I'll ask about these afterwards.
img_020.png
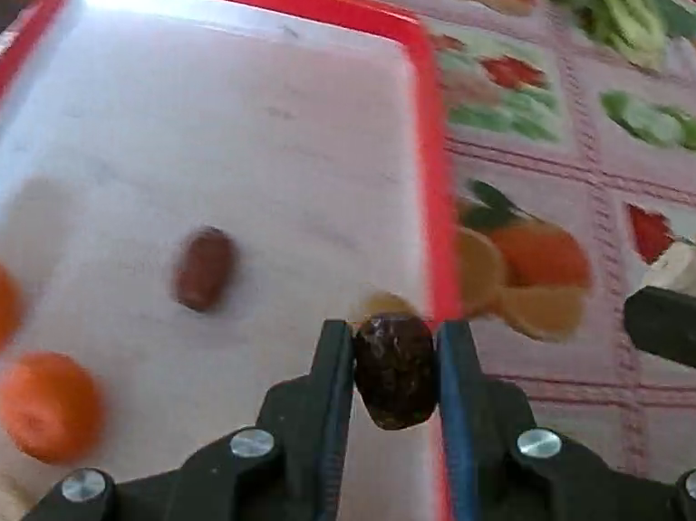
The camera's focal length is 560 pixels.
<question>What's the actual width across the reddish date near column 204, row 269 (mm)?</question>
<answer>To grasp the reddish date near column 204, row 269, the gripper must open about 21 mm.</answer>
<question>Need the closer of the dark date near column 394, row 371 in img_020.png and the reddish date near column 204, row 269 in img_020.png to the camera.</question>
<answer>From the camera's viewpoint, the closer of the dark date near column 394, row 371 in img_020.png and the reddish date near column 204, row 269 in img_020.png is the dark date.</answer>
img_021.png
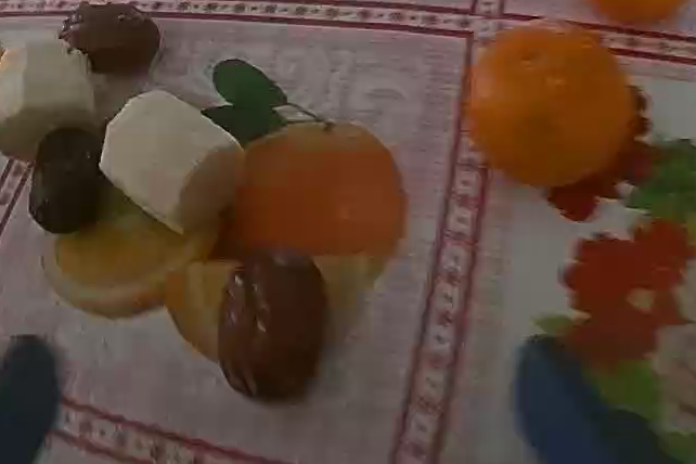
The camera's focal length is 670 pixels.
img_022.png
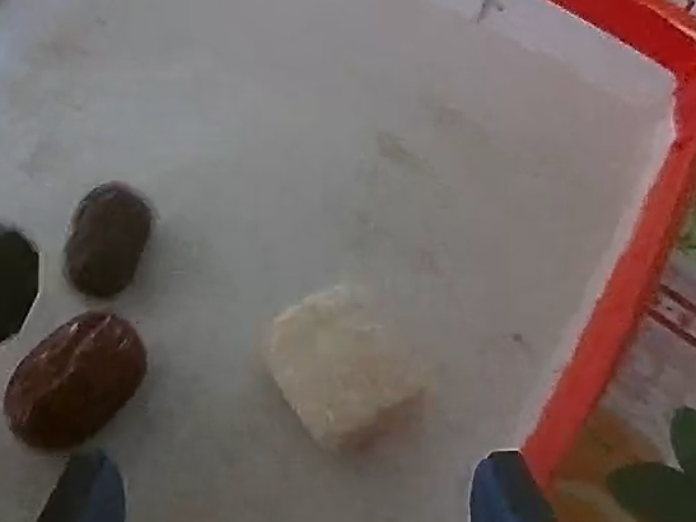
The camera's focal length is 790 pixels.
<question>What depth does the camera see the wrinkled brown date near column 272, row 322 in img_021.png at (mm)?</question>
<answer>The camera's distance to the wrinkled brown date near column 272, row 322 in img_021.png comes out to 125 mm.</answer>
